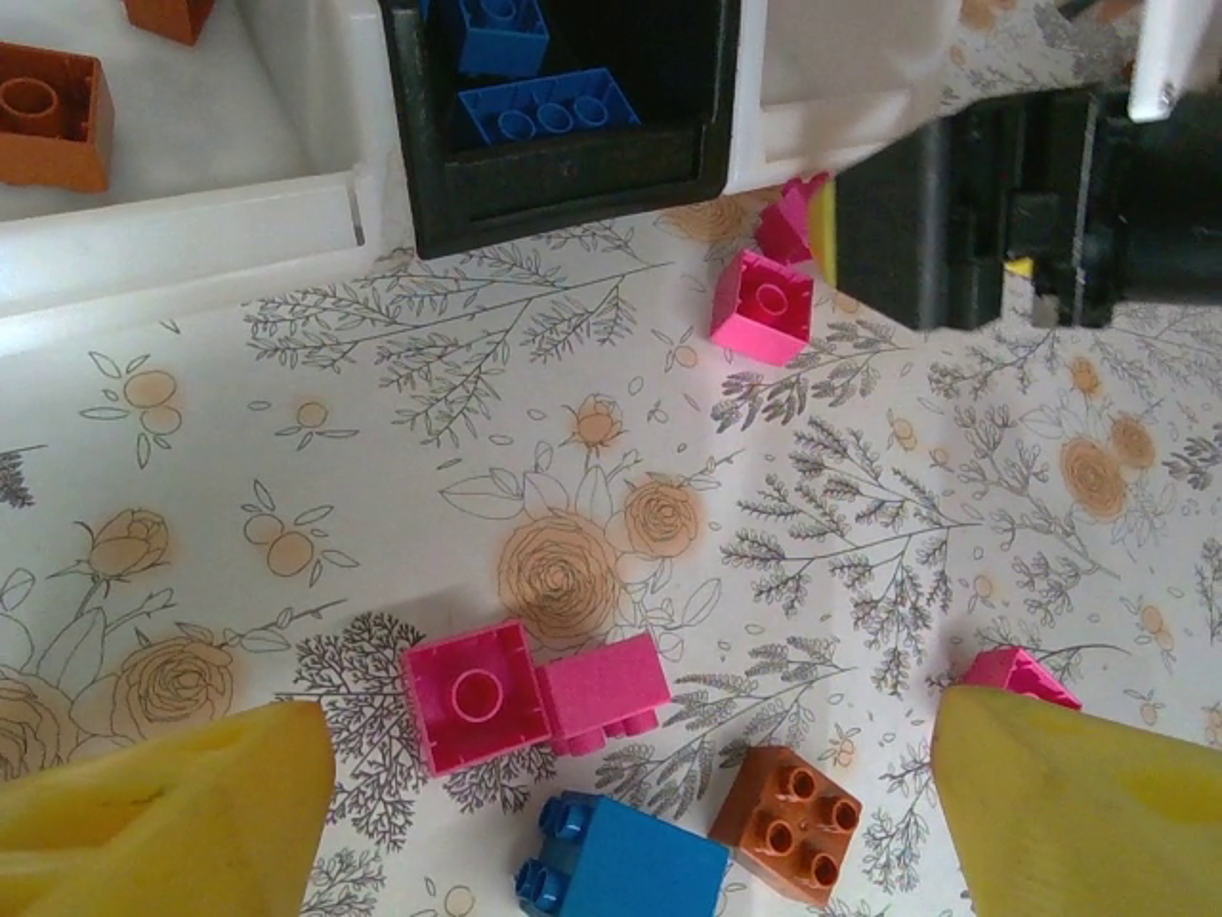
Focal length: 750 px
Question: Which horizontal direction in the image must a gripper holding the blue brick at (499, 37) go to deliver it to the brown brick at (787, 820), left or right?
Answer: right

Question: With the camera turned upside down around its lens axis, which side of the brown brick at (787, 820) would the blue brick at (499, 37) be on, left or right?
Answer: right

